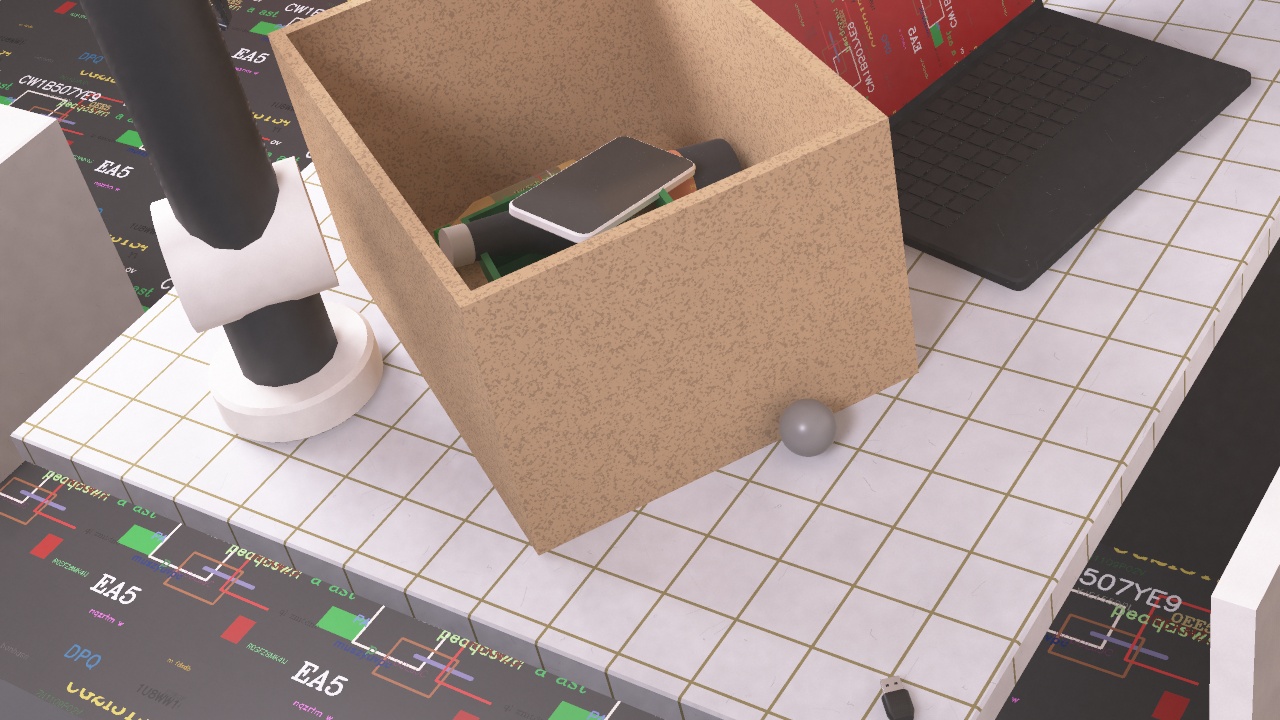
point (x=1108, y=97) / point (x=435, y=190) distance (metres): 0.5
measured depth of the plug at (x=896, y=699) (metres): 1.2
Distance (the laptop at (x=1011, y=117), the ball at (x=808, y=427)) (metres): 0.4
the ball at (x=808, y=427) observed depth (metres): 1.3
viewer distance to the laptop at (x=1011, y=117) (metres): 1.6
